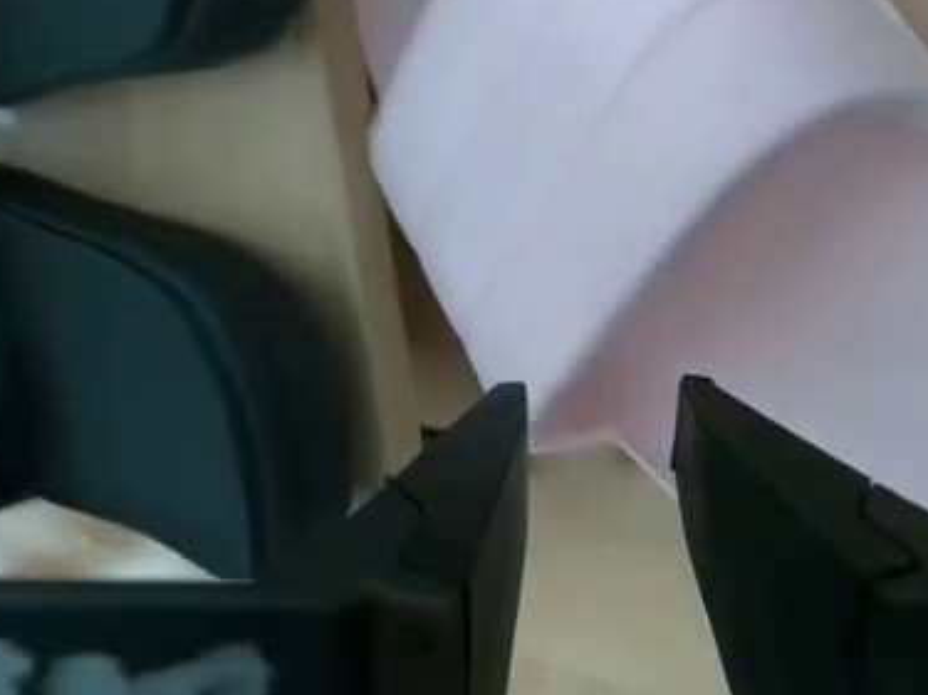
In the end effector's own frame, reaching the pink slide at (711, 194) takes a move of 1.7 cm right, 2.7 cm up and 1.3 cm forward.
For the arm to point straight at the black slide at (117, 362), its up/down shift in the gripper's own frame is 3.0 cm down.
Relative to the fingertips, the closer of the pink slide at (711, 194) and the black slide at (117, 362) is the pink slide.
